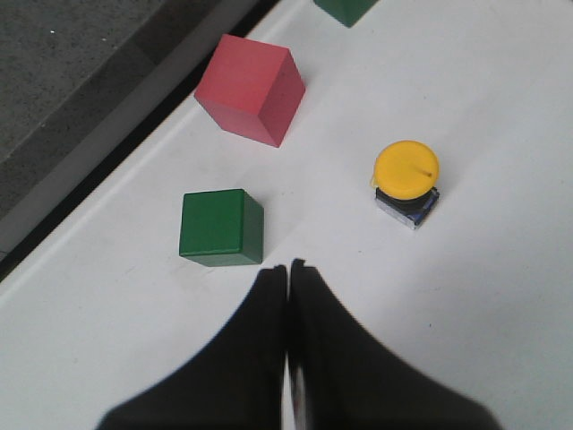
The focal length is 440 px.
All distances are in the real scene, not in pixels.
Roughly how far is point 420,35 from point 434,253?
7.31 inches

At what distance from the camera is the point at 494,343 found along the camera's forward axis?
28.9 cm

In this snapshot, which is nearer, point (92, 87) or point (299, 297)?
point (299, 297)

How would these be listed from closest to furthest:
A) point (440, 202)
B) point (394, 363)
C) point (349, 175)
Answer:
point (394, 363) < point (440, 202) < point (349, 175)

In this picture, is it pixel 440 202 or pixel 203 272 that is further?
pixel 203 272

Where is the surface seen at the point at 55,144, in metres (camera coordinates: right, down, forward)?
(-0.181, -0.041, 0.348)

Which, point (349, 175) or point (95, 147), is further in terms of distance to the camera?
point (95, 147)

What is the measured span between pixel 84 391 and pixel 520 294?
13.18 inches

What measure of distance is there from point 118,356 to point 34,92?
0.216m

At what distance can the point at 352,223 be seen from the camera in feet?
1.119

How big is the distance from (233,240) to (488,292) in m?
0.177

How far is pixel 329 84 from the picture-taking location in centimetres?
38.3

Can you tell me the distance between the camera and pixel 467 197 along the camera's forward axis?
12.74 inches

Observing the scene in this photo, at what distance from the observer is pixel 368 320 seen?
0.316m

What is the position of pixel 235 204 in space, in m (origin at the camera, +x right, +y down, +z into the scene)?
(-0.037, 0.006, 0.317)

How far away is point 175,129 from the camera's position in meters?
0.411

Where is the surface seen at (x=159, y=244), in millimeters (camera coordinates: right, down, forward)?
(-109, 40, 379)

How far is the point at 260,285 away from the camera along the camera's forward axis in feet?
0.329

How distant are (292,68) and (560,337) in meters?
0.261

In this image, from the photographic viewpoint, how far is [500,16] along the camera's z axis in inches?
14.12

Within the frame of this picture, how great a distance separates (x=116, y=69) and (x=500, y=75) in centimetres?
29.6

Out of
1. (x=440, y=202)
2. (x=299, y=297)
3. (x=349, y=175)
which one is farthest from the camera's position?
(x=349, y=175)

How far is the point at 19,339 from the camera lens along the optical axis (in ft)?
1.272
